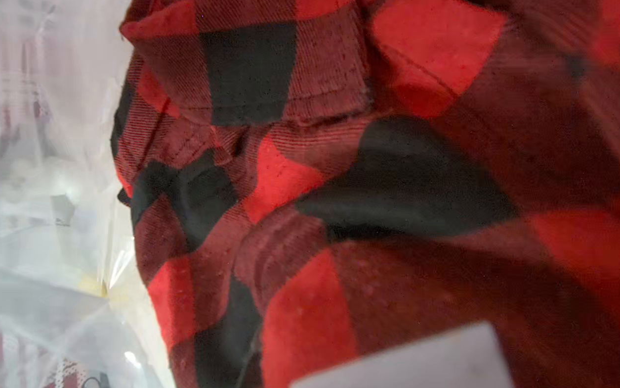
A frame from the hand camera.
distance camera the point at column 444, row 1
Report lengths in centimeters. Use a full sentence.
The camera sees the point at column 444, row 1 at a depth of 7.4 centimeters.

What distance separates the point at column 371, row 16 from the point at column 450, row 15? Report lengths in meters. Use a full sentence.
As the crow flies, the point at column 371, row 16 to the point at column 450, row 15 is 0.021 meters.

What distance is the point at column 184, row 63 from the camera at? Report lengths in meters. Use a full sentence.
From the lens, the point at column 184, row 63 is about 0.119 meters away.

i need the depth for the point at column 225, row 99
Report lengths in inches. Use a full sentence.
From the viewpoint of this photo, the point at column 225, row 99 is 4.6 inches away.

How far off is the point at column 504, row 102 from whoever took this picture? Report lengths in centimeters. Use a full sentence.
Along the camera's viewing axis, the point at column 504, row 102 is 7.1 centimeters out.

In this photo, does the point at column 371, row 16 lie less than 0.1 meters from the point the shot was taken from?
yes

